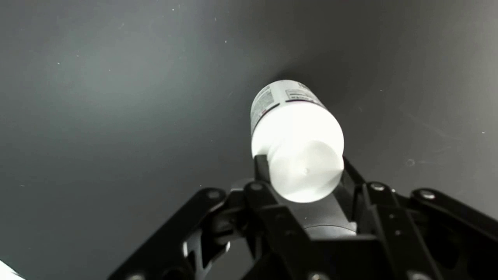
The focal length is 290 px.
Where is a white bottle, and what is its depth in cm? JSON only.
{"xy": [298, 137], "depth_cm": 15.4}
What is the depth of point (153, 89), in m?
0.28
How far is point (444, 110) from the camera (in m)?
0.29
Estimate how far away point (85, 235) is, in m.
0.36
